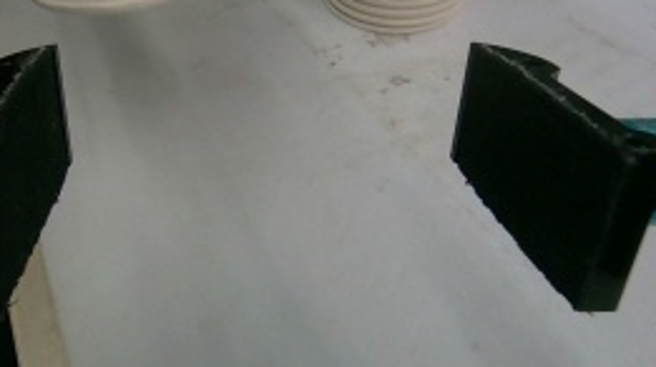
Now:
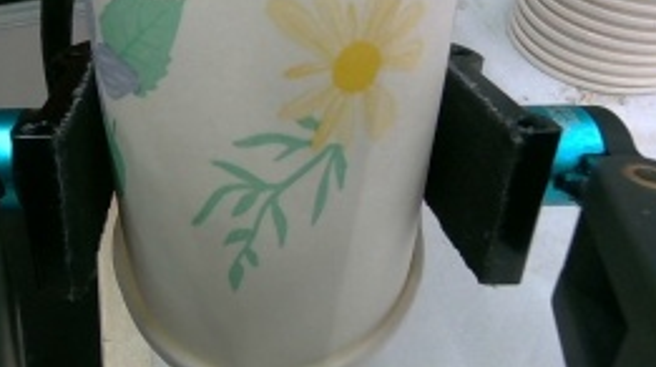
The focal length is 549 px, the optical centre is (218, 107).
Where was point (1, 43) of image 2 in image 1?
out of view
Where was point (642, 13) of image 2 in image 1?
out of view
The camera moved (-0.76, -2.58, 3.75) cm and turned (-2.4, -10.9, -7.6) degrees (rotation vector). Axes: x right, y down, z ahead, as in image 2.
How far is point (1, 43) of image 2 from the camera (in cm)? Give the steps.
Match in image 1: out of view, so can't triangulate
Depth ≈ 145.4 cm
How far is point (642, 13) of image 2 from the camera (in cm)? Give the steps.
Match in image 1: out of view, so can't triangulate
Depth ≈ 18.2 cm
